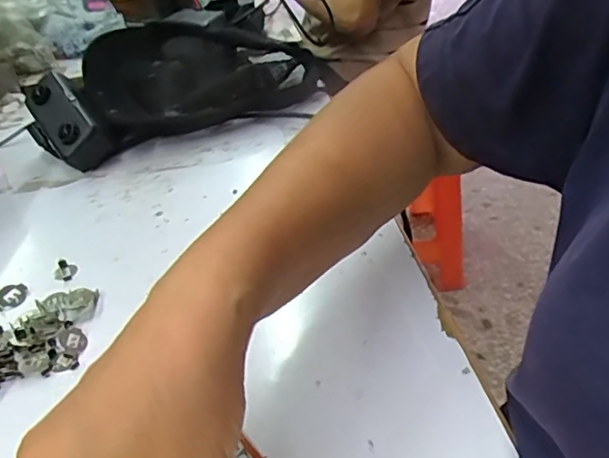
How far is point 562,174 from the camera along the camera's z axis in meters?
0.275

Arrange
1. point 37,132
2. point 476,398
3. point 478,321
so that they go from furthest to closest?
1. point 478,321
2. point 37,132
3. point 476,398

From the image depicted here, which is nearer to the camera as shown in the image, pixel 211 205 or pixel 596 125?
pixel 596 125

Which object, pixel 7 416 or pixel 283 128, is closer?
pixel 7 416

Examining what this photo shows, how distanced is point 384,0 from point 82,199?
2.453 ft

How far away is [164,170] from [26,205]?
12.3cm

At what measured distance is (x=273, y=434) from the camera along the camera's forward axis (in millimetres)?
278

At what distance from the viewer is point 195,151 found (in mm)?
531

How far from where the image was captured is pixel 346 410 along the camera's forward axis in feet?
0.946

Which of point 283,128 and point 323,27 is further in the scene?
point 323,27

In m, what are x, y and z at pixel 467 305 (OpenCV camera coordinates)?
(0.405, 0.190, 1.394)

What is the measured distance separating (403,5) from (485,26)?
0.867 metres

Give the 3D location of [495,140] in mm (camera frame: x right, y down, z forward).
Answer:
(99, -46, 291)

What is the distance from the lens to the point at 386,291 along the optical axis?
1.172 ft

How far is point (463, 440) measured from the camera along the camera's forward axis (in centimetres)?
26.8

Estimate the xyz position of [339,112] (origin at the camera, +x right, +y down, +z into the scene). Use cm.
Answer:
(1.9, -6.5, 31.1)

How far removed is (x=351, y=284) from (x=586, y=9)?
204 millimetres

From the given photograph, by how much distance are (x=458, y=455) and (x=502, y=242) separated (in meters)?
1.458

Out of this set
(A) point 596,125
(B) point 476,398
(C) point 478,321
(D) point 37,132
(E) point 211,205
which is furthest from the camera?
(C) point 478,321

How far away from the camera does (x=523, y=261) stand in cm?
158.0

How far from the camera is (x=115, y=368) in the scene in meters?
0.196

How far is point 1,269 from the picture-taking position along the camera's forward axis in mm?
424

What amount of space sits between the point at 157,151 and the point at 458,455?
39.5cm
